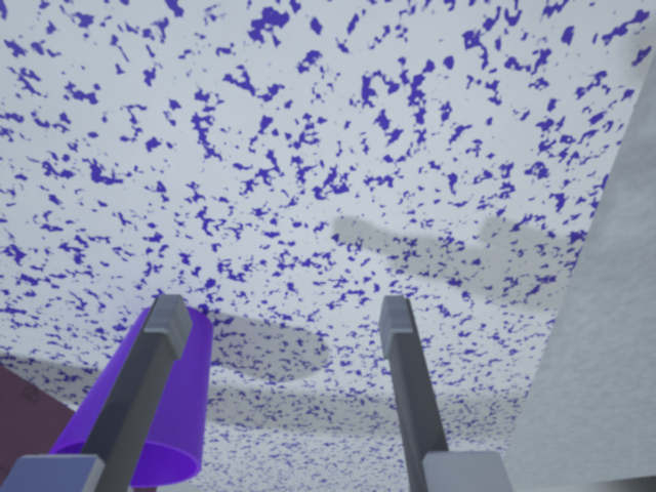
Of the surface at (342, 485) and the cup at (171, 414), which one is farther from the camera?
The surface at (342, 485)

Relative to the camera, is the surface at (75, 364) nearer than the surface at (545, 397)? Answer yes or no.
Yes

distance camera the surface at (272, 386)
37.0 cm

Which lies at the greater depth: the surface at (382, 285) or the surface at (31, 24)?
The surface at (382, 285)

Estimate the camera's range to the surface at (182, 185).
20.7 cm

